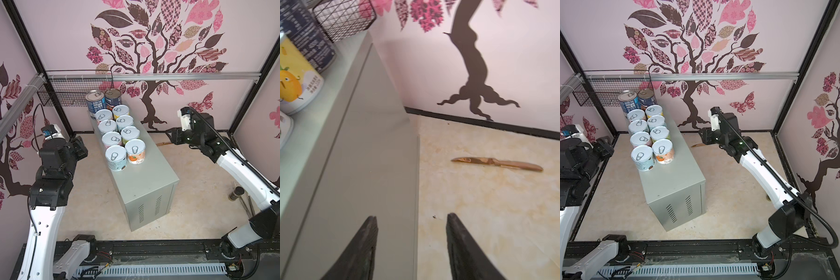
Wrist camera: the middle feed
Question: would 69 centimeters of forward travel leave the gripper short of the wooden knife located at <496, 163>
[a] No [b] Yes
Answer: a

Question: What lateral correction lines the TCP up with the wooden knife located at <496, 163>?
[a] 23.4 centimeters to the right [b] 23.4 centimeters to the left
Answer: a

